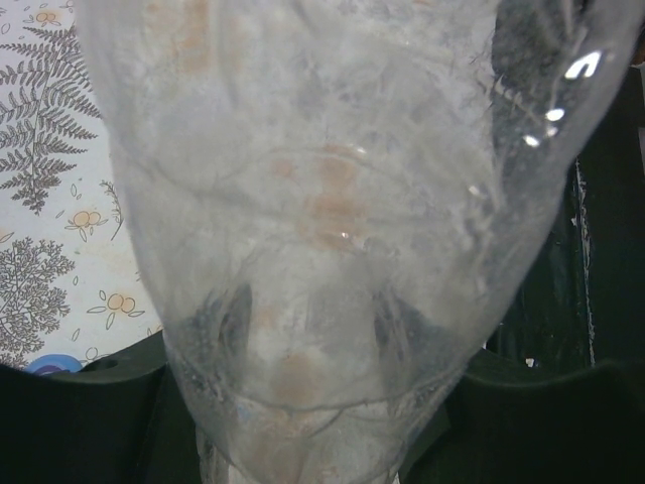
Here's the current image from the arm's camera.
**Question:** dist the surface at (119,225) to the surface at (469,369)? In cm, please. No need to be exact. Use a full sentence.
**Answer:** A string stretched from the surface at (119,225) to the surface at (469,369) would measure 24 cm.

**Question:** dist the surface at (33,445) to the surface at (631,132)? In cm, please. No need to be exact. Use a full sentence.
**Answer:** A string stretched from the surface at (33,445) to the surface at (631,132) would measure 42 cm.

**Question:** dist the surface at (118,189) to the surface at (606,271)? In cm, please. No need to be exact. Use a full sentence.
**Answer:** A string stretched from the surface at (118,189) to the surface at (606,271) would measure 34 cm.

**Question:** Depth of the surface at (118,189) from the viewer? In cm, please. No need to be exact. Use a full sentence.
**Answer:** Measured from the camera, the surface at (118,189) is 26 cm away.

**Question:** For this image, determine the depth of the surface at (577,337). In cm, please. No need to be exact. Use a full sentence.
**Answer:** The surface at (577,337) is at a depth of 26 cm.

